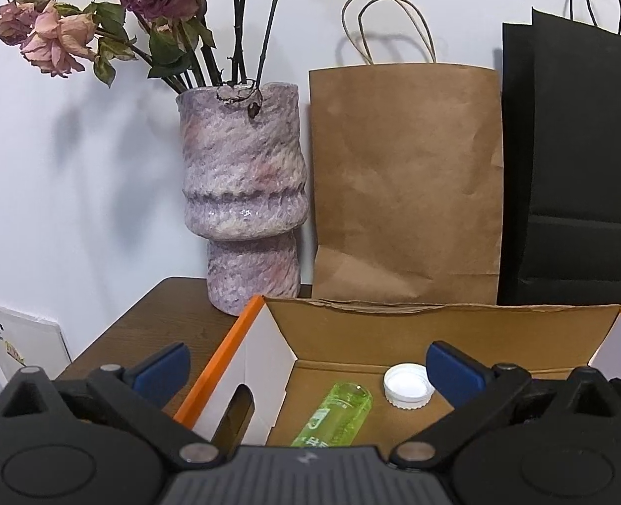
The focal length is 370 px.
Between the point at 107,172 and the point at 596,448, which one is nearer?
the point at 596,448

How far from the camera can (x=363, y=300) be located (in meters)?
0.393

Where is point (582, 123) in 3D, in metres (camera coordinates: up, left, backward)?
(0.121, -0.255, -0.263)

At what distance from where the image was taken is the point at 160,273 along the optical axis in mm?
539

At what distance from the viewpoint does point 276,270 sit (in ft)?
1.272

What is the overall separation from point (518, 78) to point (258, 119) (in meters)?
0.261

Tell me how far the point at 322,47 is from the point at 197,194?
22.3cm

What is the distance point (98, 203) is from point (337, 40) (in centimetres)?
42.8

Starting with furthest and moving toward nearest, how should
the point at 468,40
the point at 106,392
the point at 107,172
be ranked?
the point at 107,172 → the point at 468,40 → the point at 106,392

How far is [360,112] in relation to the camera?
14.15 inches

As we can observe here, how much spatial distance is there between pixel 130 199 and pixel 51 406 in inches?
19.65

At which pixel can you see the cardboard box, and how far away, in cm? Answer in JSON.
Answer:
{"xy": [450, 320], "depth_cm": 27.5}

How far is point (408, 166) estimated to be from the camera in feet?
1.163

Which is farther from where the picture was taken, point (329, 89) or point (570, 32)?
point (329, 89)

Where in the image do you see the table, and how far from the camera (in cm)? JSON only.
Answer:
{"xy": [153, 320], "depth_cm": 39.3}

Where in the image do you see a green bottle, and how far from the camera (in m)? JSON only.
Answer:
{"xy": [336, 414], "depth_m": 0.223}

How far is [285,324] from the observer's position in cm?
29.9

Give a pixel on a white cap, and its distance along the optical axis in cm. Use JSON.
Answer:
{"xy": [408, 385], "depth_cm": 26.3}

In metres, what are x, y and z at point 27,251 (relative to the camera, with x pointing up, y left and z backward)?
(0.003, 0.578, -0.596)

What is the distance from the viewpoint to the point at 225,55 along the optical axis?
40.2 centimetres

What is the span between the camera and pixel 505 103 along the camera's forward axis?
1.102 ft
